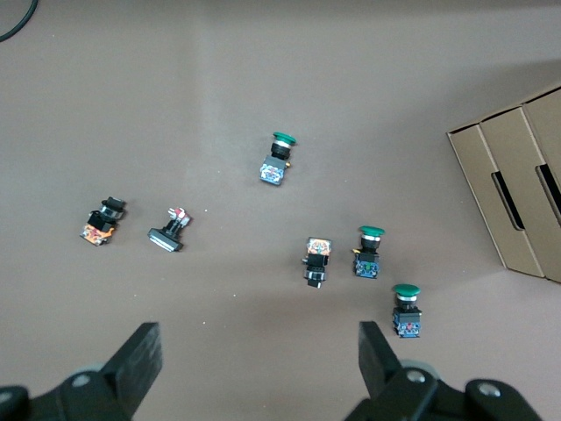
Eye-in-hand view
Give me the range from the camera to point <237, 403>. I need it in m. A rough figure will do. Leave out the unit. 0.55
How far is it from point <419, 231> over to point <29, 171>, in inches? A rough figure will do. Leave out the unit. 25
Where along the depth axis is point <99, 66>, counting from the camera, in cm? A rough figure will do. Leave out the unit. 54
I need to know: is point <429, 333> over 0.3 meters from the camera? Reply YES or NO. YES
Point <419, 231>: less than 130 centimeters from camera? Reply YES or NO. YES
